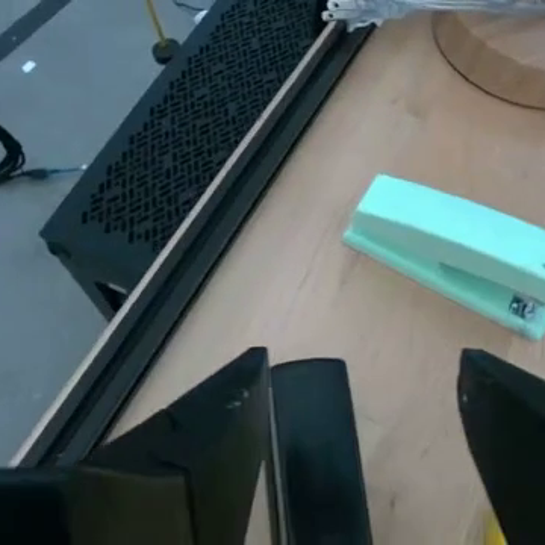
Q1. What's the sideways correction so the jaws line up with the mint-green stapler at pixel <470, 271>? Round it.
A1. Right by 7 centimetres

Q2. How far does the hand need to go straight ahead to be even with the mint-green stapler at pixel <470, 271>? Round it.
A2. ~13 centimetres

